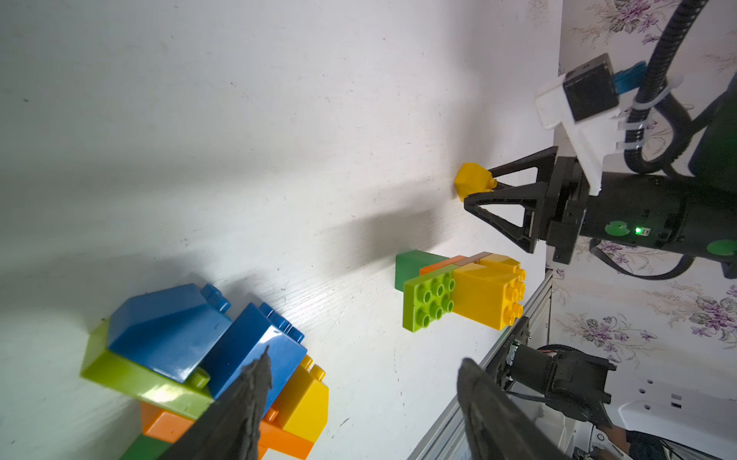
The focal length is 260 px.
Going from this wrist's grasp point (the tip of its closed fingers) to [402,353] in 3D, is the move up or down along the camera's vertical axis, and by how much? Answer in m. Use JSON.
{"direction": "down", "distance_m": 0.073}

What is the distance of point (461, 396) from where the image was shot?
93 millimetres

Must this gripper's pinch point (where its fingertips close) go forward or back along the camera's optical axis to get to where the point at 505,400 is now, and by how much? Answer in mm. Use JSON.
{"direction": "back", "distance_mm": 23}

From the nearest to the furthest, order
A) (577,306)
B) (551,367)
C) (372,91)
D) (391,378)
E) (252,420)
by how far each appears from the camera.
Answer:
(252,420), (372,91), (391,378), (551,367), (577,306)

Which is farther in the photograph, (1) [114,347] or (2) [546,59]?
(2) [546,59]

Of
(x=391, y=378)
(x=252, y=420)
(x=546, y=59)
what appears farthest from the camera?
(x=546, y=59)

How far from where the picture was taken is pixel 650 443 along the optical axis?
330mm

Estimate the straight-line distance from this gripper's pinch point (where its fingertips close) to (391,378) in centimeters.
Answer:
19.3

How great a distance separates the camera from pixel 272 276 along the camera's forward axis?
6.42 inches

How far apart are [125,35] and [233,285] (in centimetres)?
11.6

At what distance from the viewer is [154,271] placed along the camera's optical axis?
0.404ft

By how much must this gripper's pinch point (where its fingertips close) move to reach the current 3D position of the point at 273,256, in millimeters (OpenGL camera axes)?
(-57, 33, -67)

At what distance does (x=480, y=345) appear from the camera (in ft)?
1.34

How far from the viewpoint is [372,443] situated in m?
0.25

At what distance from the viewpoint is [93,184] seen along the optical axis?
0.11 m

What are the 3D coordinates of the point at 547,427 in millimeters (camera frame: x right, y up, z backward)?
(378, -387, -531)

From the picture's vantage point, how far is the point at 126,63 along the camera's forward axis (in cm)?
10.9

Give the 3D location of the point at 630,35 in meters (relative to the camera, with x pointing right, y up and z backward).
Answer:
(0.523, 0.353, -0.505)

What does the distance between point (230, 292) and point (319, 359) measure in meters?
0.09

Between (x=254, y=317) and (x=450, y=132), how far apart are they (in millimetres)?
253

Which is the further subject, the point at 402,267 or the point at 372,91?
the point at 402,267

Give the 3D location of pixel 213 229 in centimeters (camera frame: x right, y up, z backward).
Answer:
(-8.0, -0.1, -13.8)

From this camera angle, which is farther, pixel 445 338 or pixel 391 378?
pixel 445 338

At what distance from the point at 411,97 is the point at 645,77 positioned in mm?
158

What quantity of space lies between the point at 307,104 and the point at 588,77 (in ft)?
0.65

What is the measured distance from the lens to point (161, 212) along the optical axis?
0.401 feet

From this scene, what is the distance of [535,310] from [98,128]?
755 mm
